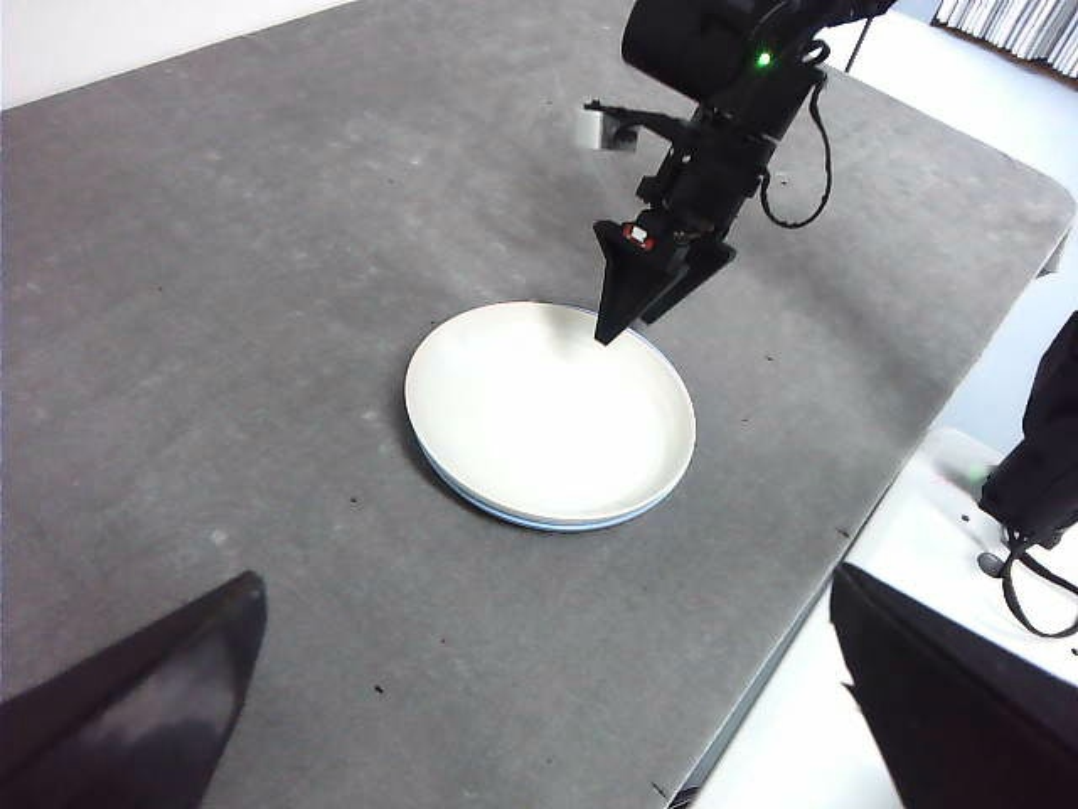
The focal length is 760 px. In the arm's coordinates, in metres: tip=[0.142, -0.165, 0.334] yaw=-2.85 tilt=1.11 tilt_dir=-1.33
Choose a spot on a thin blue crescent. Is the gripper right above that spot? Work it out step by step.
Thin blue crescent: pixel (507, 511)
Going straight down, the gripper lands: below the picture
Gap right in the picture ≈ 0.000 m
Gap up in the picture ≈ 0.218 m
Picture right, in the arm's axes = (cos(yaw), sin(yaw)) = (cos(-2.85), sin(-2.85)) = (-0.958, -0.287)
Picture up, in the arm's axes = (-sin(yaw), cos(yaw)) = (0.287, -0.958)
Move = gap right · picture right + gap up · picture up = 0.000 · (-0.958, -0.287) + 0.218 · (0.287, -0.958) = (0.063, -0.209) m
Target = tip + move = (0.142, -0.165) + (0.063, -0.209) = (0.205, -0.374) m
Length of the move = √(0.063² + (-0.209)²) = 0.218 m
Lined up (within 0.02 m)? 0.218 ≥ 0.02, so no
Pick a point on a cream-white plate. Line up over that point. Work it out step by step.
Cream-white plate: pixel (548, 413)
Going straight down, the gripper lands: below the picture
Gap right in the picture ≈ 0.025 m
Gap up in the picture ≈ 0.304 m
Picture right, in the arm's axes = (cos(yaw), sin(yaw)) = (cos(-2.85), sin(-2.85)) = (-0.958, -0.287)
Picture up, in the arm's axes = (-sin(yaw), cos(yaw)) = (0.287, -0.958)
Move = gap right · picture right + gap up · picture up = 0.025 · (-0.958, -0.287) + 0.304 · (0.287, -0.958) = (0.063, -0.298) m
Target = tip + move = (0.142, -0.165) + (0.063, -0.298) = (0.205, -0.463) m
Length of the move = √(0.063² + (-0.298)²) = 0.305 m
Already lined up (within 0.02 m)? 0.305 ≥ 0.02, so no
